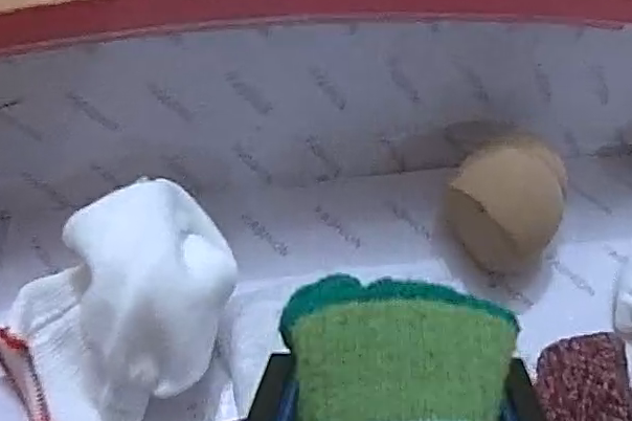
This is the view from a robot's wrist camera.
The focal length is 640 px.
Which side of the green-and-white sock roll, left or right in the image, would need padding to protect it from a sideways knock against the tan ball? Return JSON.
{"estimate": "right"}
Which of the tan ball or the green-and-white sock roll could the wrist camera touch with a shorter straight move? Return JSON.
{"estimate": "the green-and-white sock roll"}
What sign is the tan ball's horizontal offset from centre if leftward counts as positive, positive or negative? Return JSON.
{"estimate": "negative"}
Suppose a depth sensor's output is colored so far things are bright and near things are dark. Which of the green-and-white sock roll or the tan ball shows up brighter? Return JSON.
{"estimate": "the tan ball"}
